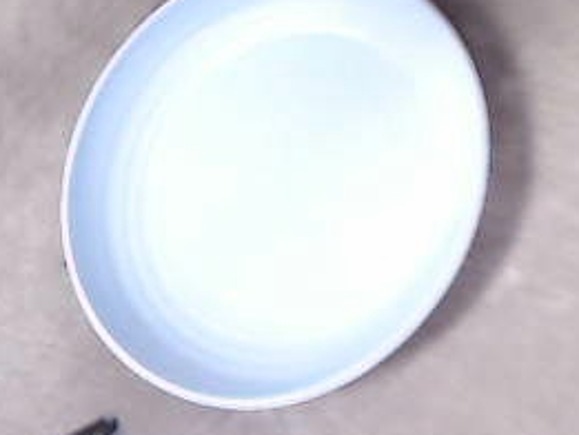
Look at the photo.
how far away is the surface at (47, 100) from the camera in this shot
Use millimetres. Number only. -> 523
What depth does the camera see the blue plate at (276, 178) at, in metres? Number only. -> 0.449
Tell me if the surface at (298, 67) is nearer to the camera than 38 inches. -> yep
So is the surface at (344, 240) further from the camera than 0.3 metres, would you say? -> yep
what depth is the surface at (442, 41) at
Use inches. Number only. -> 16.1
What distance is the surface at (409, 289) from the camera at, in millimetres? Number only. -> 410
